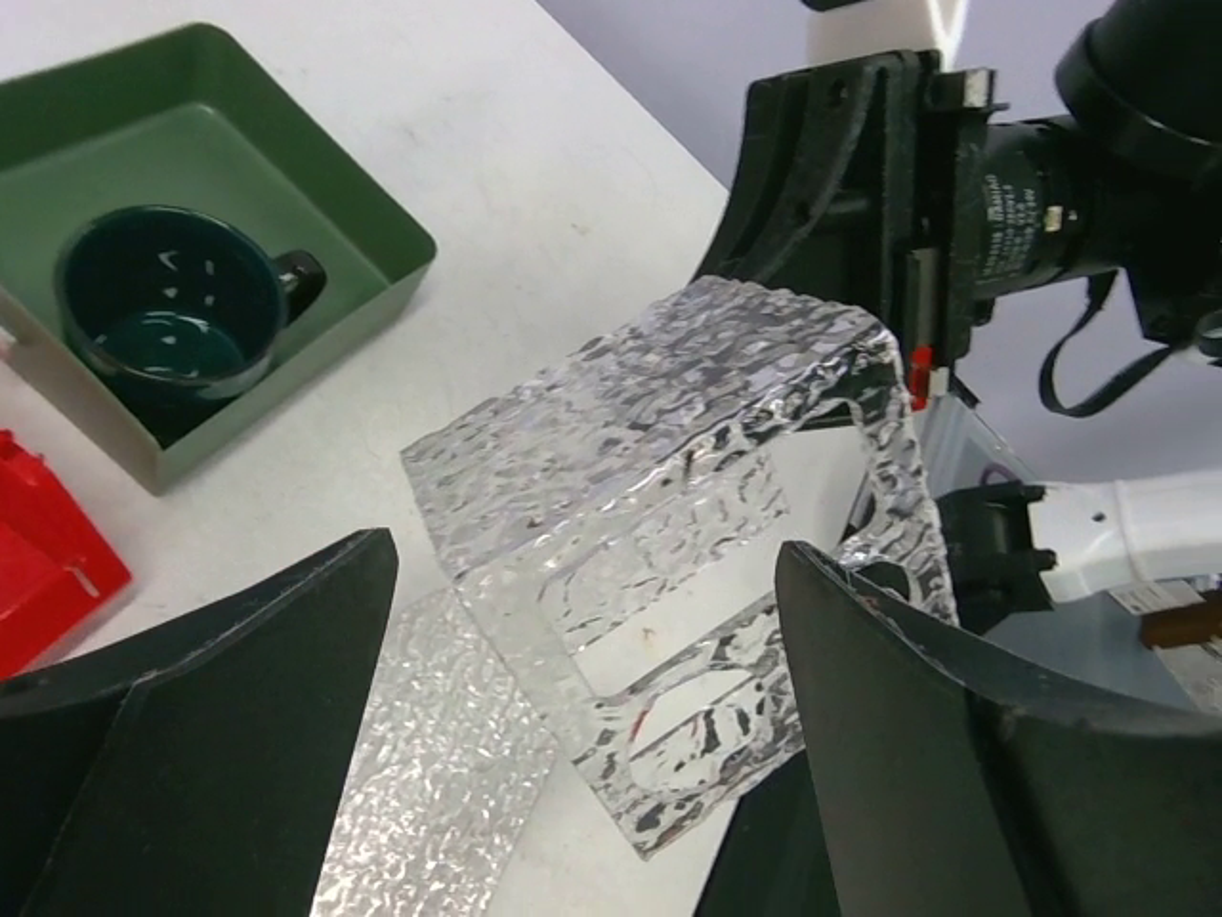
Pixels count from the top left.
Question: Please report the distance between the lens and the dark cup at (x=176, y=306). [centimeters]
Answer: About 38.4 centimeters.

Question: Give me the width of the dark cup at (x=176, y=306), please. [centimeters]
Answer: About 9.1 centimeters.

